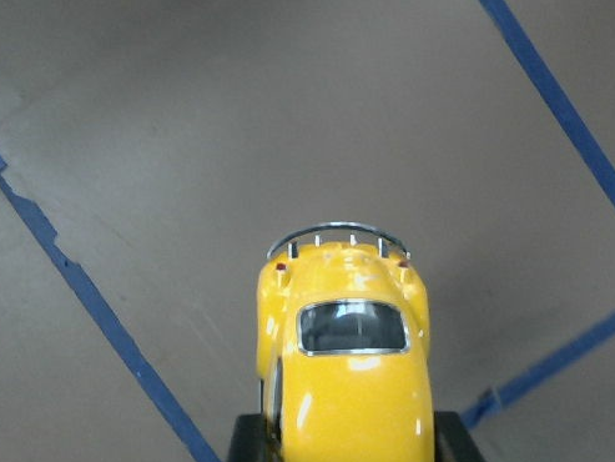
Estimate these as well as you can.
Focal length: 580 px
- Measure how far pixel x=260, y=106 and the car at x=346, y=401 are from each other.
- 173mm
- From pixel x=225, y=300, how far is pixel x=353, y=167?
- 90mm
- Looking at this photo, what's the depth of the car at x=346, y=401?
- 142mm
- Does pixel x=353, y=167 sit beyond the 170mm mark from the camera? Return a boolean.
- true
- Does the gap between the lens and pixel x=210, y=111 exceed 520mm? Return a boolean.
- false
- Distance of pixel x=529, y=373 from the lens?
- 284mm
- Give the depth of pixel x=225, y=300 relative to the camera.
- 282mm
